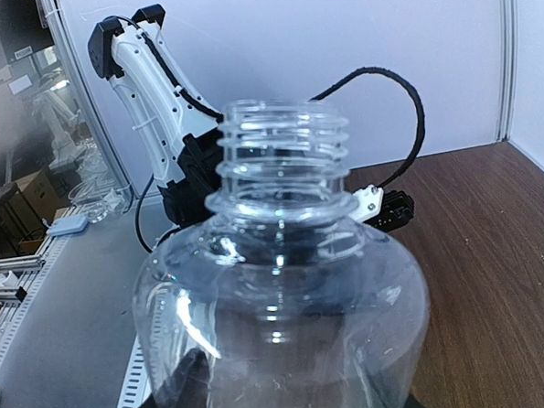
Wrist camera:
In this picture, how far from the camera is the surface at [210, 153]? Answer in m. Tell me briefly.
Close to 0.325 metres.
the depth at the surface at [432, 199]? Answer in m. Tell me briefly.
About 0.528 metres from the camera.
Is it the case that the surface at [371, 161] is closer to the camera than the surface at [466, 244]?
No
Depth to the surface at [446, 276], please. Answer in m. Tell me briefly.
About 0.392 metres.
